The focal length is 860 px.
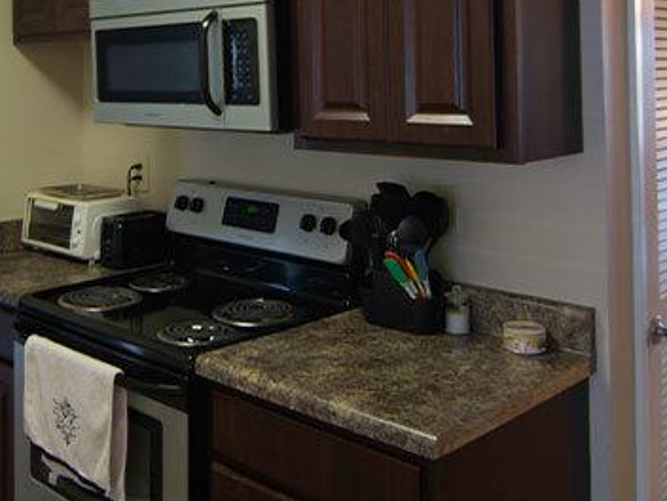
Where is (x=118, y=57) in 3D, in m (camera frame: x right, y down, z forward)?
(-0.63, -0.56, 2.49)

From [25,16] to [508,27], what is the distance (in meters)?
1.96

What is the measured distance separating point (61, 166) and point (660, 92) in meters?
2.18

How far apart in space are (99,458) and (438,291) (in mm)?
875

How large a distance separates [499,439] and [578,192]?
56 cm

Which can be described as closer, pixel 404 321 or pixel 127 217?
pixel 404 321

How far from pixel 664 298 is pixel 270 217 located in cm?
107

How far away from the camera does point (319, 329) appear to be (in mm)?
2033

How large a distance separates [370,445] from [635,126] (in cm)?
92

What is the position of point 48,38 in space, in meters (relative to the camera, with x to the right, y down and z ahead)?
(-0.96, -0.71, 2.87)

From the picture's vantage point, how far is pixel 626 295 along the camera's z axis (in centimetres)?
188

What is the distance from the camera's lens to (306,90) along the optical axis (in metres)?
1.97

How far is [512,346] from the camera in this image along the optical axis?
187cm

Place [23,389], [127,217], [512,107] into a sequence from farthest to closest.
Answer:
1. [127,217]
2. [23,389]
3. [512,107]

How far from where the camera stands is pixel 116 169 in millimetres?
3140

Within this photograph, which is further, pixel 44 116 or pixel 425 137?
pixel 44 116

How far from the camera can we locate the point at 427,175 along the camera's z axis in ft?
6.96

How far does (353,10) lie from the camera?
1831 millimetres

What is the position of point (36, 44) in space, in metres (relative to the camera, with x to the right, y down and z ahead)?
(-1.06, -0.74, 3.04)

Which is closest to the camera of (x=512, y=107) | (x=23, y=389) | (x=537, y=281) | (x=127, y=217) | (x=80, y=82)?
(x=512, y=107)

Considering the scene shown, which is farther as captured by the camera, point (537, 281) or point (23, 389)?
point (23, 389)

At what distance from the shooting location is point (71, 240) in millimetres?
2823

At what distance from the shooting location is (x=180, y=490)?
6.24 feet
